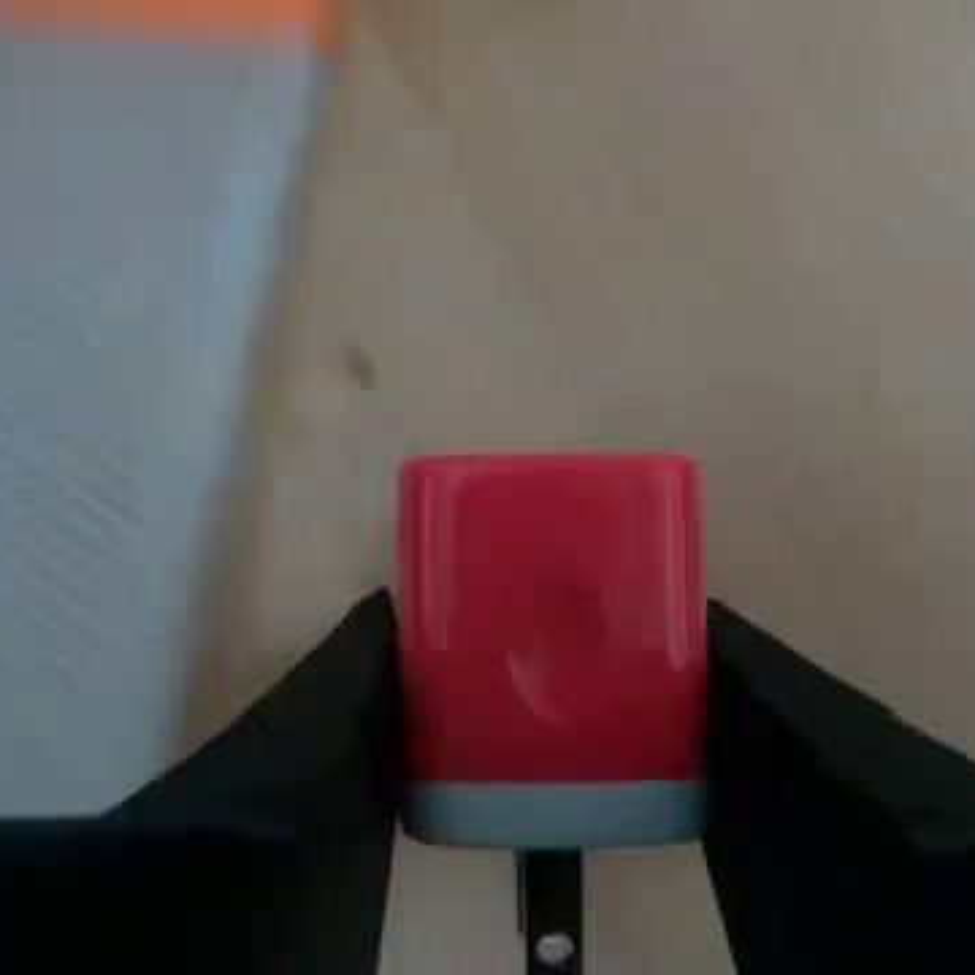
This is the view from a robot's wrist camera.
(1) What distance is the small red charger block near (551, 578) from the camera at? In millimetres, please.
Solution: 87mm
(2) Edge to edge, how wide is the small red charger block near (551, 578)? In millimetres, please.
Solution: 30mm
